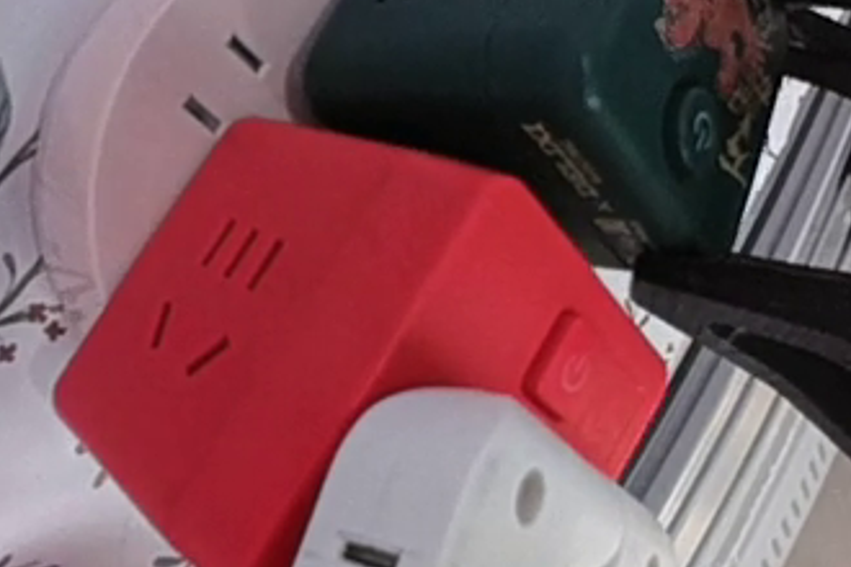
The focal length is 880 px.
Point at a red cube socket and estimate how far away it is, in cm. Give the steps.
Position in the image: (328, 271)
Edges: (162, 529), (537, 202)
Size in the image = sqrt((537 - 162)**2 + (529 - 202)**2) = 498 px
Physical size ~ 6.0 cm
Depth = focal length * physical size / size in the image = 880 * 6.0 / 498 = 10.6 cm
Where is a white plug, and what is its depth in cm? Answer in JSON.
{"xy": [465, 555], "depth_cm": 7.6}
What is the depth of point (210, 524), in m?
0.095
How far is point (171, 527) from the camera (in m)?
0.098
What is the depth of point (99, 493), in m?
0.166
